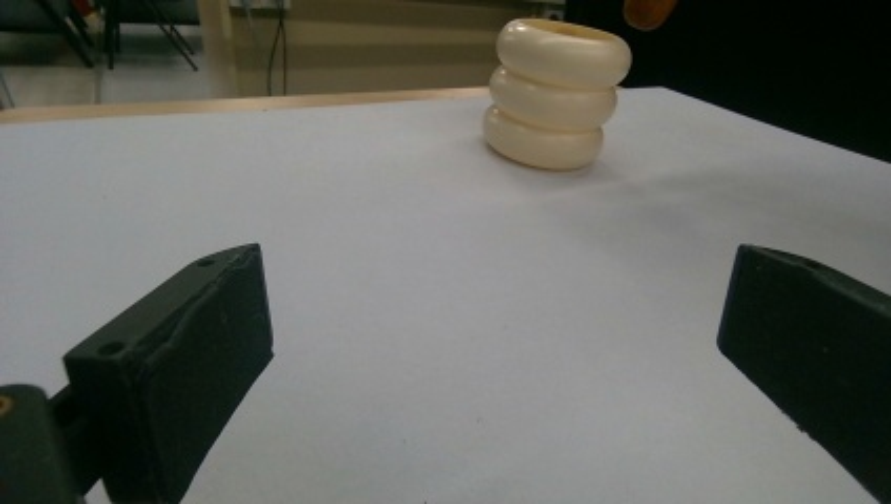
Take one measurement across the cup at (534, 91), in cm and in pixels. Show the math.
Real span: about 9.7 cm
Edges: (489, 84), (614, 105)
Apparent span = sqrt((614 - 489)^2 + (105 - 84)^2) = 127 px
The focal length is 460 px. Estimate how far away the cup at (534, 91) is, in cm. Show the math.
Depth = focal length * real span / apparent span = 460 * 9.7 / 127 = 35.1 cm
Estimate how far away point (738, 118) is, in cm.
58.4
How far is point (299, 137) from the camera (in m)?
0.368
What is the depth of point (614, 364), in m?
0.202
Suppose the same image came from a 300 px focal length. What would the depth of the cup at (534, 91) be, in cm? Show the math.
Depth = focal length * real span / apparent span = 300 * 9.7 / 127 = 22.9 cm
